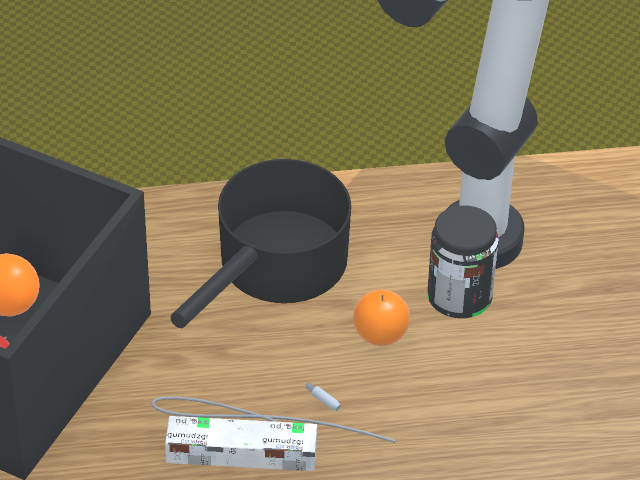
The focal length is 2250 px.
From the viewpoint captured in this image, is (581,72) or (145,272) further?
(581,72)

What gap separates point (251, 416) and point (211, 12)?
6.398 ft

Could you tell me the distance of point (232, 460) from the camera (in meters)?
2.677

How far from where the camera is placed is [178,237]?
2.948 m

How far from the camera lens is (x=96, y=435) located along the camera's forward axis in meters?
2.716

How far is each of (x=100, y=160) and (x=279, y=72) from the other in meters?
0.422

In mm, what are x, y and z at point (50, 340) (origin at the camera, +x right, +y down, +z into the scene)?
(-311, 116, 2595)

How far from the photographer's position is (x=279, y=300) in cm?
286.6

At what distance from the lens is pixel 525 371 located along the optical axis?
110.10 inches

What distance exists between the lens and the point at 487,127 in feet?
9.034

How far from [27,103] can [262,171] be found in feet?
5.035

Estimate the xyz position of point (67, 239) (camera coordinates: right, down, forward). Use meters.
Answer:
(-0.316, -0.001, 2.812)

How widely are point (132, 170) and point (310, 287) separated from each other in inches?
56.50

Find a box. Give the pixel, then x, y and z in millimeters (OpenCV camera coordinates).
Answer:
[241,443], at (-93, 241, 2663)

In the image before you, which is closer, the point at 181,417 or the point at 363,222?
the point at 181,417

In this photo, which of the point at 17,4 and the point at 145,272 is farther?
the point at 17,4

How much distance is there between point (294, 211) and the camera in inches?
117.26

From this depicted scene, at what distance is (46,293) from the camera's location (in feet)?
9.422
